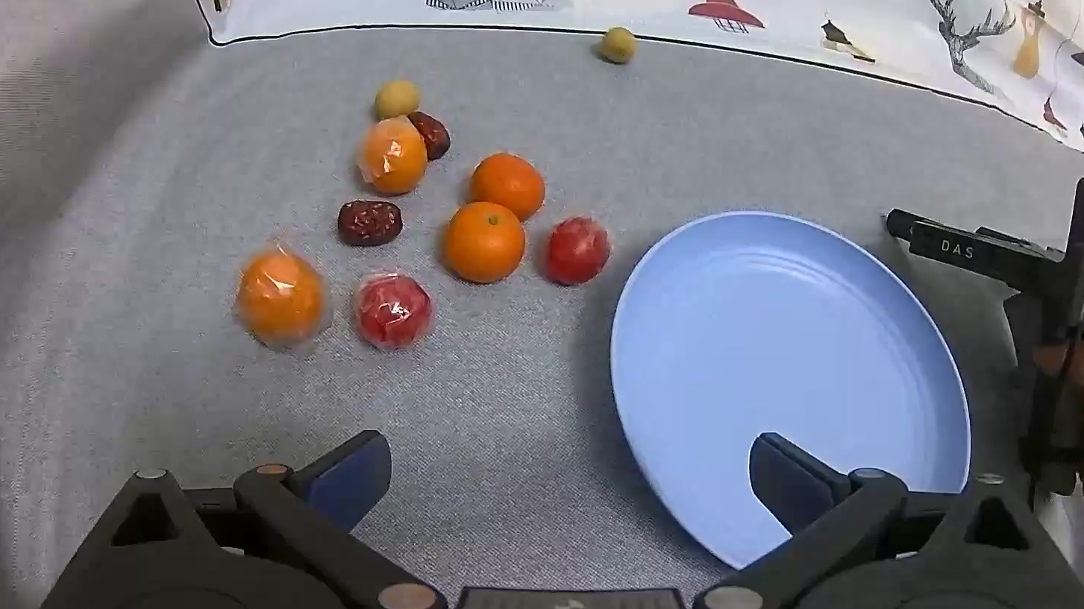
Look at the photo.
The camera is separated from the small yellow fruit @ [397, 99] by 30 centimetres.
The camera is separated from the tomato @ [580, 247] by 26 centimetres.
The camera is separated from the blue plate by 27 centimetres.
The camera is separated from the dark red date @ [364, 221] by 25 centimetres.
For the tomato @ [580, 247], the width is 3 centimetres.
